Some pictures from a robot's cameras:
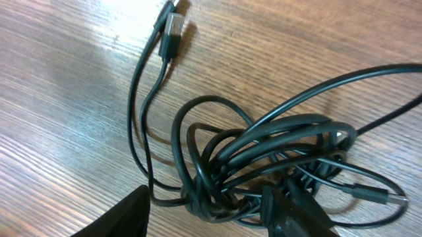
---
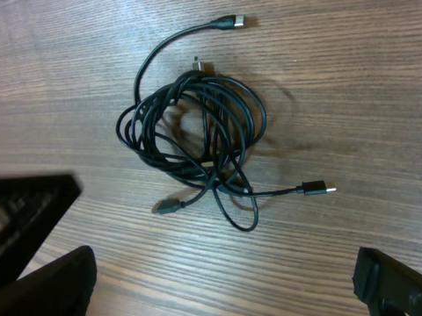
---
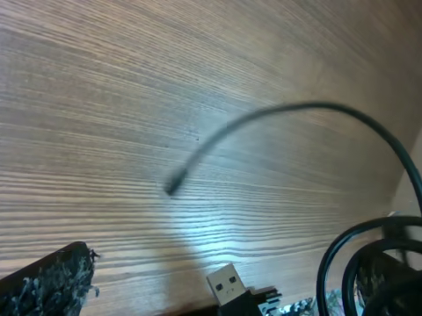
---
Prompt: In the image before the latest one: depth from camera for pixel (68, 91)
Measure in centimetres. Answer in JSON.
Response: {"value_cm": 32.1}

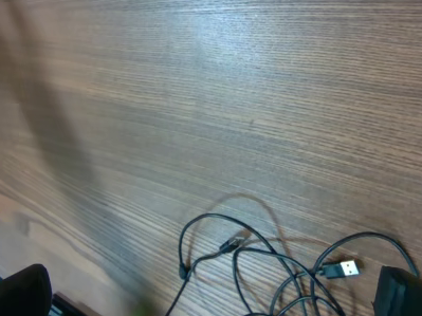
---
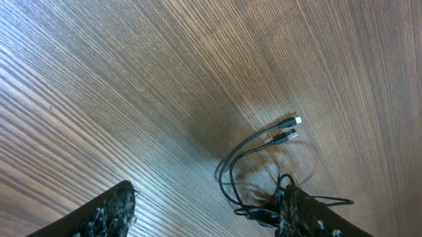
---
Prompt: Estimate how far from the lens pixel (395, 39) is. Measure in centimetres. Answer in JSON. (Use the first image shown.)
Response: {"value_cm": 12.6}

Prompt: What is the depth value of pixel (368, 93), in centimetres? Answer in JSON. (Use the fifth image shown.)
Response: {"value_cm": 27.8}

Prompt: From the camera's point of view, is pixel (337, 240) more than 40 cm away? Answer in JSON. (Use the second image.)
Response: {"value": false}

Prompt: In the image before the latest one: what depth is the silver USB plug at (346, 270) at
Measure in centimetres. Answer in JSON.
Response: {"value_cm": 28.6}

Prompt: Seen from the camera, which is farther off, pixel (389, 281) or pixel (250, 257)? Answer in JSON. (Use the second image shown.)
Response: {"value": "pixel (250, 257)"}

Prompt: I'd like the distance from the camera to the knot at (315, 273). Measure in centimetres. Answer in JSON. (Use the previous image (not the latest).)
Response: {"value_cm": 30.7}

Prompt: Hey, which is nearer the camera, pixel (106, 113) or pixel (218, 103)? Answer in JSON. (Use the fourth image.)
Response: {"value": "pixel (218, 103)"}

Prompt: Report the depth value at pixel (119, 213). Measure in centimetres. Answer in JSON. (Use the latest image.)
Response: {"value_cm": 8.6}

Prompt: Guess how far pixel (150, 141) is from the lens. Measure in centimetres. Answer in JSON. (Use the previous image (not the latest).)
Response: {"value_cm": 38.8}

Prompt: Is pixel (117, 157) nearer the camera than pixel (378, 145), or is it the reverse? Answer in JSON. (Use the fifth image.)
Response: {"value": "pixel (117, 157)"}

